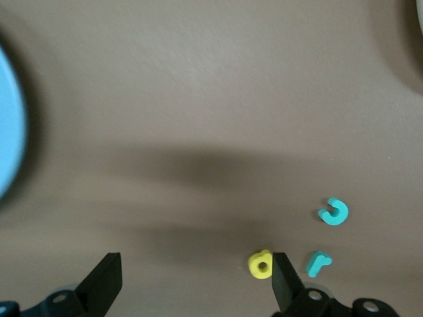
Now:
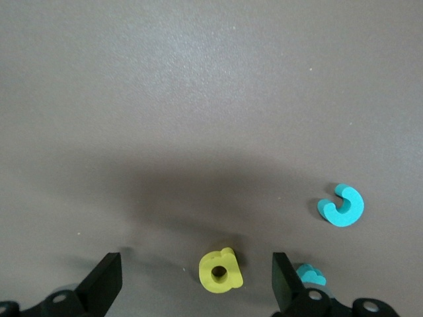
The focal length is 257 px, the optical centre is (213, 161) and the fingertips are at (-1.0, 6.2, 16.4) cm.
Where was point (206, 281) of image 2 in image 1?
[255, 272]
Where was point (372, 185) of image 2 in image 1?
[352, 195]
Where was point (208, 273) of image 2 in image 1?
[255, 267]
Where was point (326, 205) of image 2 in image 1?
[323, 213]
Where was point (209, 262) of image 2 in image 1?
[255, 260]
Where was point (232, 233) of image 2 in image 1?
[267, 239]
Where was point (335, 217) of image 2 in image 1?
[330, 220]
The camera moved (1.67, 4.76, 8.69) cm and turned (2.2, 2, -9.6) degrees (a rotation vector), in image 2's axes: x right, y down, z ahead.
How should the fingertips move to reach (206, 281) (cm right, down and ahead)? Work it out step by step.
Same point in image 1: (255, 272)
Lens distortion: small
Corrected for the turn = (255, 272) rotated by (-2.2, -2, 9.6) degrees = (226, 288)
Disparity in x = 226 - 206 = 20 px
Pixels from centre = 226 - 213 = 13 px
Depth = (focal length * move right - pixels from centre * move ahead) / disparity = (257 * 1.67 - 13 * 8.69) / 20 = (429.19 - 112.97) / 20 = 316.22 / 20 = 15.8 cm
Right of the camera = (x - centre x) * depth / focal length = (206 - 213) * 15.8 / 257 = -0.4 cm
Down from the camera = (y - centre y) * depth / focal length = (281 - 161) * 15.8 / 257 = 7.4 cm
From the fingertips = (right, down, depth) - fingertips = (-0.4, 7.4, 15.8) - (-1.0, 6.2, 16.4) = (0.6, 1.2, -0.6) cm
Would closing now pinch that exact spot? maybe
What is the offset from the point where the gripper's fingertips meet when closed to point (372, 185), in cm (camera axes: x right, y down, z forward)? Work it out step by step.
Same point in image 1: (352, 195)
Lens distortion: small
Corrected for the turn = (352, 195) rotated by (-2.2, -2, 9.6) degrees = (333, 226)
Disparity in y = 226 - 185 = 41 px
Pixels from centre = 226 - 161 = 65 px
Depth = (focal length * move down - pixels from centre * move ahead) / disparity = (257 * 4.76 - 65 * 8.69) / 41 = (1223.32 - 564.85) / 41 = 658.47 / 41 = 16.1 cm
Right of the camera = (x - centre x) * depth / focal length = (372 - 213) * 16.1 / 257 = 10.0 cm
Down from the camera = (y - centre y) * depth / focal length = (185 - 161) * 16.1 / 257 = 1.5 cm
From the fingertips = (right, down, depth) - fingertips = (10.0, 1.5, 16.1) - (-1.0, 6.2, 16.4) = (11.0, -4.7, -0.3) cm
Would closing now pinch that exact spot? no
